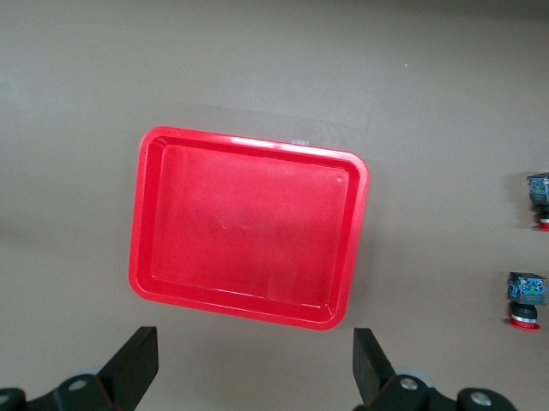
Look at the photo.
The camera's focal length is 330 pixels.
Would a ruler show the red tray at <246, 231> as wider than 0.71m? No
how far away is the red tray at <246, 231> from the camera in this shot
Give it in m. Estimated at 0.510m.
